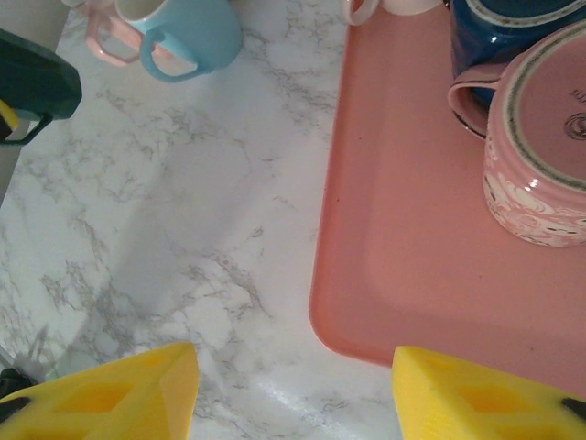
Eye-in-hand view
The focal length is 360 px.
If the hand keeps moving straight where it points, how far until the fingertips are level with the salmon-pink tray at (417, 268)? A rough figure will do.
about 16 centimetres
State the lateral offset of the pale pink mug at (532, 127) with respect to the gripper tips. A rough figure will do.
10 centimetres to the right
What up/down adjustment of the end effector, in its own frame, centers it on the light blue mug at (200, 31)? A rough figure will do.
9 centimetres up
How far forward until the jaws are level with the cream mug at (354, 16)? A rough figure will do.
about 28 centimetres
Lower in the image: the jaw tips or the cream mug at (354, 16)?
the jaw tips
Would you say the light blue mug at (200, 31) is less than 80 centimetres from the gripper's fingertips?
yes
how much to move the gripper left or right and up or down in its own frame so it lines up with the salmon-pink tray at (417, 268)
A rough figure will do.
9 centimetres to the right, 7 centimetres down
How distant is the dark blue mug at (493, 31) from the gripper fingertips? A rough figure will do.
about 20 centimetres
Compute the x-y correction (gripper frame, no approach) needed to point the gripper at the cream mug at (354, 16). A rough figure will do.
5 centimetres to the right, 10 centimetres up
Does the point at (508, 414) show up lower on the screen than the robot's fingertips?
yes
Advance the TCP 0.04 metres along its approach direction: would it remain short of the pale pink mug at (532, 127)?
yes
